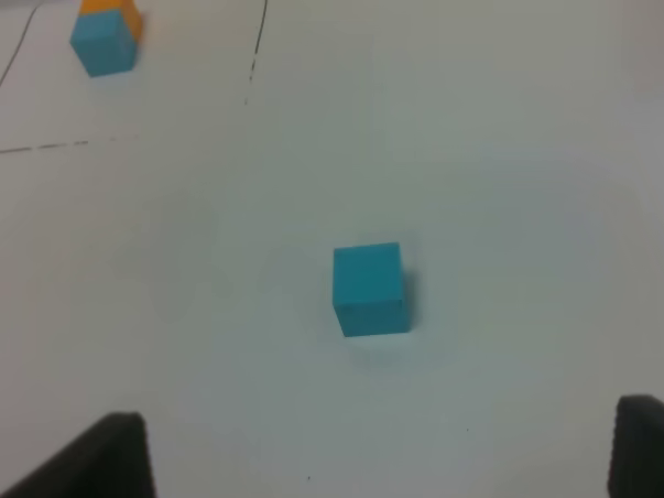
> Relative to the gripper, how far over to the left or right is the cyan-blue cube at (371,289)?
1.5 centimeters right.
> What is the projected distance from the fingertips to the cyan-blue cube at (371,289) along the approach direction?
It's 25.1 centimeters.
